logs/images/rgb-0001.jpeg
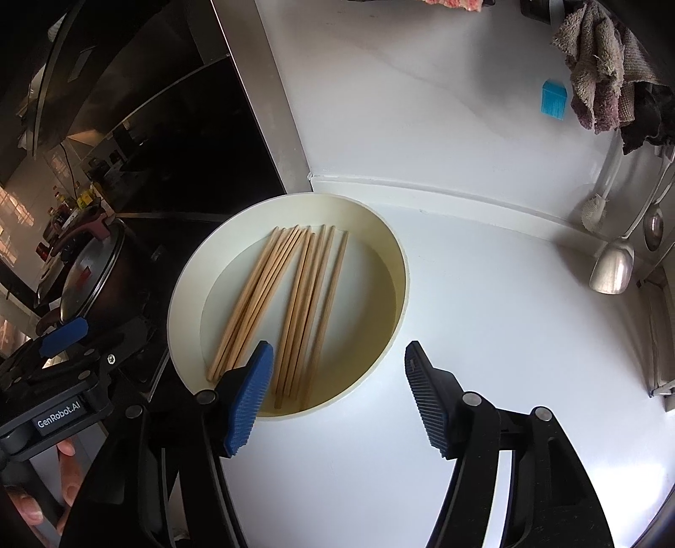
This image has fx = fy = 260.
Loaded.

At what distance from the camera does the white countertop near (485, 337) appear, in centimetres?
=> 26.8
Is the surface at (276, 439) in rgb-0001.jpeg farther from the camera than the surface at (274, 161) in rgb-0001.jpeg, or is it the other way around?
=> surface at (274, 161) in rgb-0001.jpeg
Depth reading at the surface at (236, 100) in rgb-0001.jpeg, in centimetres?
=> 24.1
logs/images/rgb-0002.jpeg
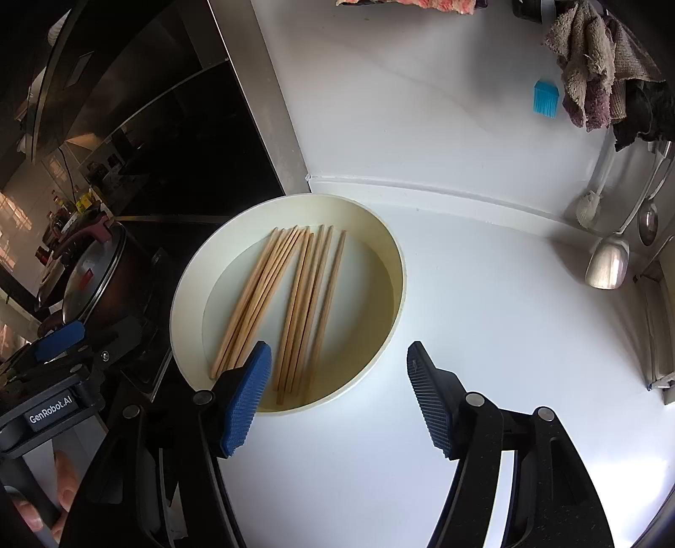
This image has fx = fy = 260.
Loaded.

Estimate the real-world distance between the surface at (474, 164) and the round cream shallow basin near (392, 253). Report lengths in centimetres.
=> 19.3
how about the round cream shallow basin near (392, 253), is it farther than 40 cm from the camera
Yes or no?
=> No.
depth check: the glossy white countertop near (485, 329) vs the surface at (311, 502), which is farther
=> glossy white countertop near (485, 329)
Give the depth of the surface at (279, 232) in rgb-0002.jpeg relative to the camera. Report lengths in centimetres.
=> 38.7
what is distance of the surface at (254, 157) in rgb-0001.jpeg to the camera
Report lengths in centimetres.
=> 32.1
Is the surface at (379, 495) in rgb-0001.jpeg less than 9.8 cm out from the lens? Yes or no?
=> No.
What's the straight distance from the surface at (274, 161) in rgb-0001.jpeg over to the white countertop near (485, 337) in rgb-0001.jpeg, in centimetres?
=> 35.9
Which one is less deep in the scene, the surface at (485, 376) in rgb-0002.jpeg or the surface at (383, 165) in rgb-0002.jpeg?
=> surface at (485, 376) in rgb-0002.jpeg
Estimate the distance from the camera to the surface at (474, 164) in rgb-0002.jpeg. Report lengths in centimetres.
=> 30.2
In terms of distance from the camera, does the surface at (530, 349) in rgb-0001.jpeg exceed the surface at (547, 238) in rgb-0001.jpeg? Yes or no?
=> No.
